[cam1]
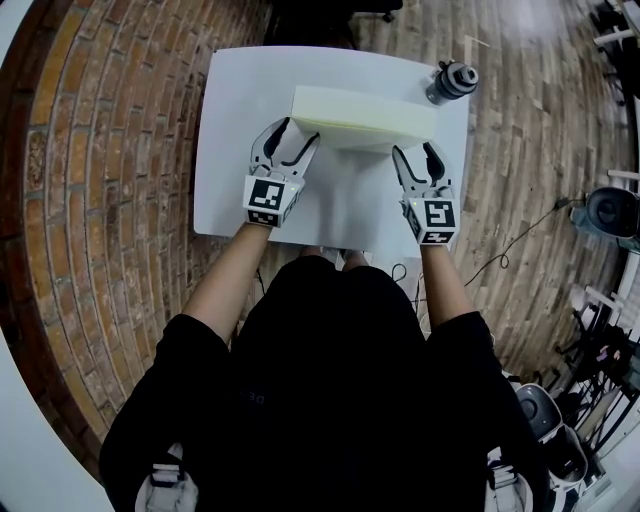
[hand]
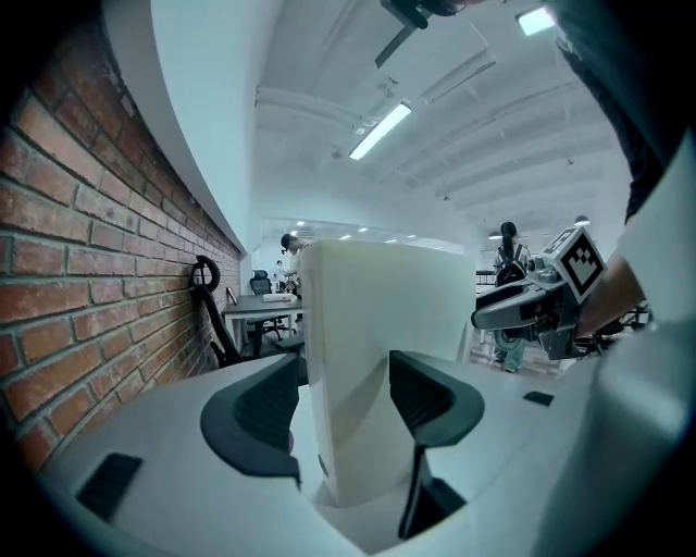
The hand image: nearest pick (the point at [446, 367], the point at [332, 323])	The point at [446, 367].
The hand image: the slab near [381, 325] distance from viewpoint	0.100 meters.
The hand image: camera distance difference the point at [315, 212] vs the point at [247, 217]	0.923 meters.
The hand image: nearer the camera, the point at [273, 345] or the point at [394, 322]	The point at [394, 322].
